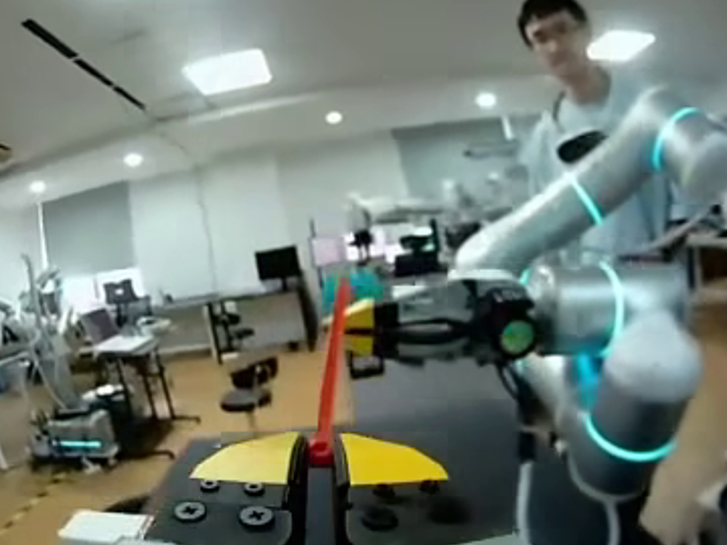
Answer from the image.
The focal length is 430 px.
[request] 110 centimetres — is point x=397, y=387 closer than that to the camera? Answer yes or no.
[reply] no
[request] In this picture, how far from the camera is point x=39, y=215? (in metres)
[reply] Estimated at 5.038 metres.
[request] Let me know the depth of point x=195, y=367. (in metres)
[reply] Around 4.537 metres.
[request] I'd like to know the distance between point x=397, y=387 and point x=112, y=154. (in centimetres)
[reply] They're about 390.7 centimetres apart.
